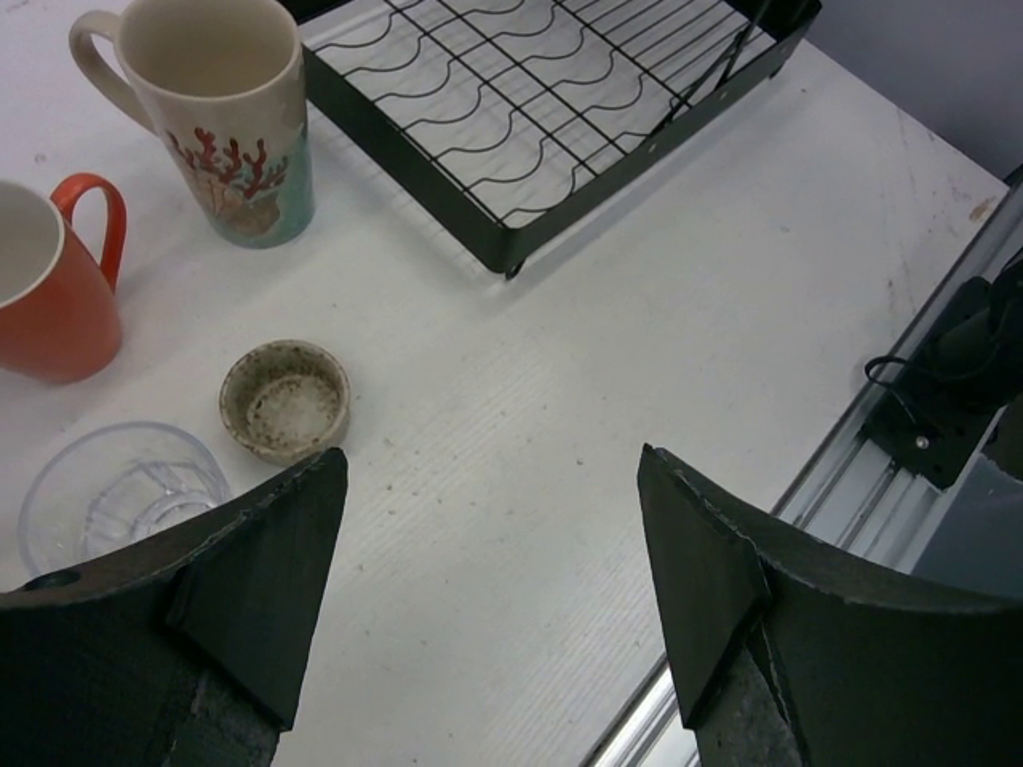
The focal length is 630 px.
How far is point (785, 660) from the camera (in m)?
0.076
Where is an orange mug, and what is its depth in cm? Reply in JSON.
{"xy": [58, 310], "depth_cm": 31.8}
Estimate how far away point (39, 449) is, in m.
0.360
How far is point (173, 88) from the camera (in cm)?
36.2
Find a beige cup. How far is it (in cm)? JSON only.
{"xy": [214, 83], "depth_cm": 37.9}
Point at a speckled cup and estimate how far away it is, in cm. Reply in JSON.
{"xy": [285, 395], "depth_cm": 38.9}
